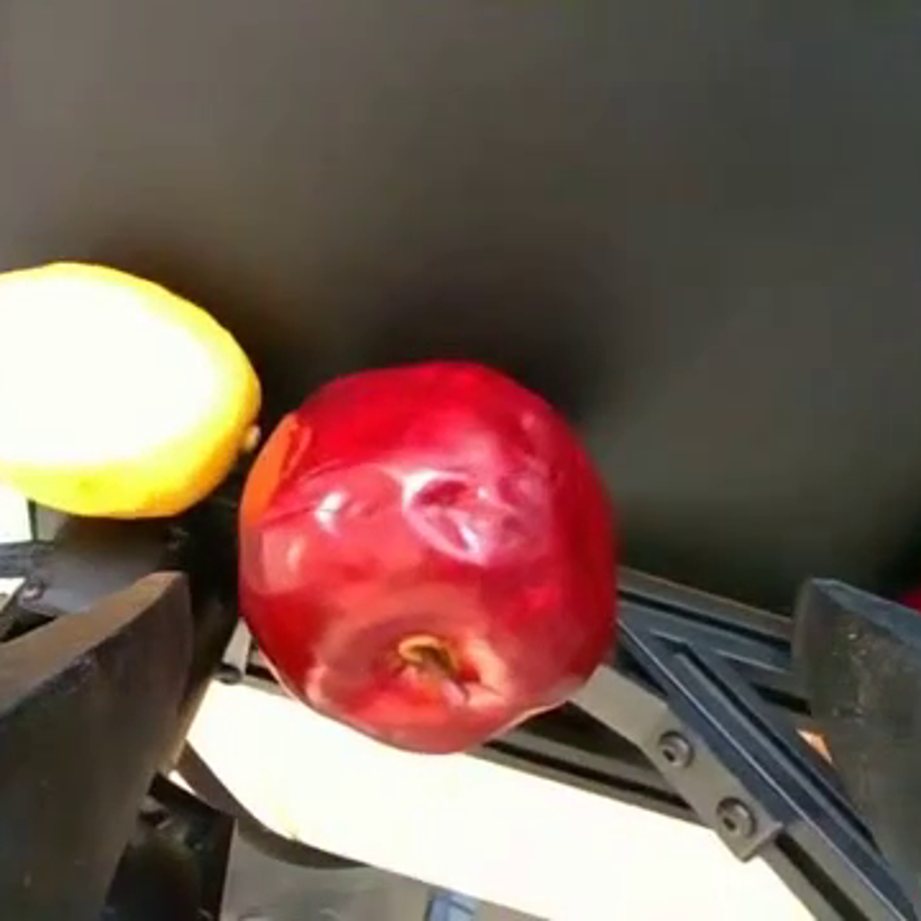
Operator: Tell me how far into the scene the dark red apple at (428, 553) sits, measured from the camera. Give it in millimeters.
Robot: Depth: 125 mm.
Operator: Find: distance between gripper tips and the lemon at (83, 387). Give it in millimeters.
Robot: I estimate 102 mm.
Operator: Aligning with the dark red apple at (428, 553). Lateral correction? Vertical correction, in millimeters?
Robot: Move 4 mm to the left and 1 mm up to align with the dark red apple at (428, 553).
